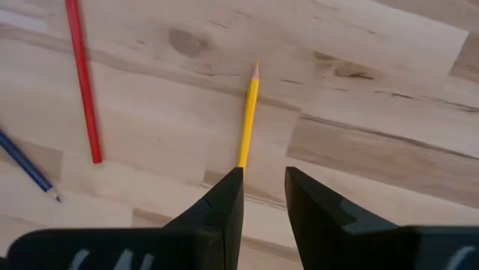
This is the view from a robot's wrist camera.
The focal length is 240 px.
[request] Between the red pencil at (88, 102) and the image centre, which has the smaller pixel x-coordinate, the object or the centre?
[reply] the object
[request] To get the red pencil at (88, 102) more centred, should the arm rotate the camera a bit right?
[reply] no
[request] Which side of the photo is the dark blue pencil at (7, 143) not on, right or left?
[reply] right
[request] Were the photo reflected across its vertical midline, where would the dark blue pencil at (7, 143) end up, right or left?
[reply] right
[request] If the photo were read like a map with north at the top, which of the red pencil at (88, 102) or the dark blue pencil at (7, 143) would be further north?
[reply] the red pencil
[request] Cropping slivers off the image's upper edge, which object is lost sooner, the dark blue pencil at (7, 143) or the red pencil at (88, 102)?
[reply] the red pencil
